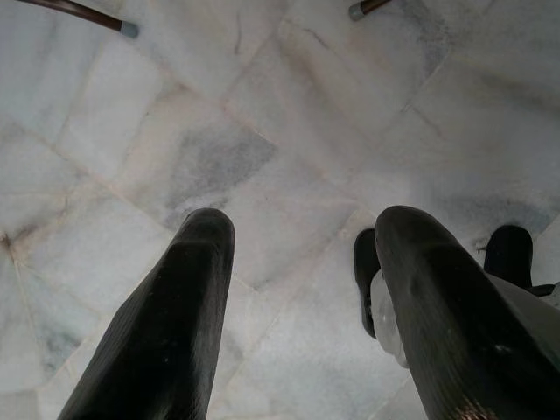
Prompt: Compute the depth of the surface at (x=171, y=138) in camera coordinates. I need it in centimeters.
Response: I'd say 68.5 centimeters.

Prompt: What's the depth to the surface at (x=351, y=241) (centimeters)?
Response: That's 64.4 centimeters.

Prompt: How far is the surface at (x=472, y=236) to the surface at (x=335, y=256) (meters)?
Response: Best guess: 0.242 meters.

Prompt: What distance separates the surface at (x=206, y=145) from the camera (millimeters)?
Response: 676 millimeters, roughly.

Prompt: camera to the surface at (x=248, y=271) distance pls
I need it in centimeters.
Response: That's 67.1 centimeters.

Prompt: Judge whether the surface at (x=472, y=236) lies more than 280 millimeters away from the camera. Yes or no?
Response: Yes.

